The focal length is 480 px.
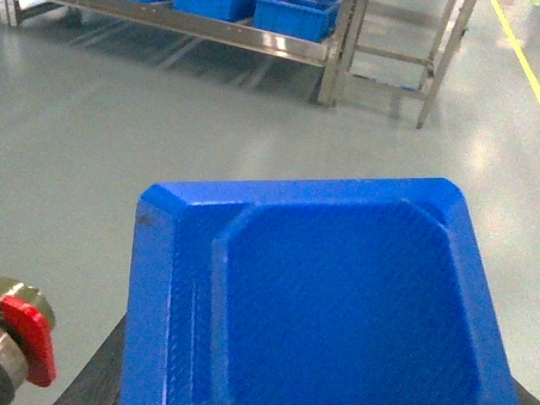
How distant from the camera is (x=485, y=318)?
6.6 cm

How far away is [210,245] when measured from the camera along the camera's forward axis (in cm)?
6.3

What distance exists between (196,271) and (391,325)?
0.027 m

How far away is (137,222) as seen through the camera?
2.64 inches

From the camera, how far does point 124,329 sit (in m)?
0.066

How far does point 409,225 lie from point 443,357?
18 mm

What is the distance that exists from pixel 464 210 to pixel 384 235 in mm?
14

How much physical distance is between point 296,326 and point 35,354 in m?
0.380

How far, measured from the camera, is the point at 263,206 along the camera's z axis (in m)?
0.065

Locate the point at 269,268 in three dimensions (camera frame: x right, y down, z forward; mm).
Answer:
(0, 9, 64)

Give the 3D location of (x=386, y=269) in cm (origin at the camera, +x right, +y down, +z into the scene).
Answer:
(1.6, 0.9, 6.7)

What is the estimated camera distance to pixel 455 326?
0.065 metres

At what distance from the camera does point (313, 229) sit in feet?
0.216

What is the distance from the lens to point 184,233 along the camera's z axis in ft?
0.208

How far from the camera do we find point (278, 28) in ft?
7.735

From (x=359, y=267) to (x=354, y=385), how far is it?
1.5 centimetres

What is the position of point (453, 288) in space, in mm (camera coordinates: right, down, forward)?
(24, 12, 66)
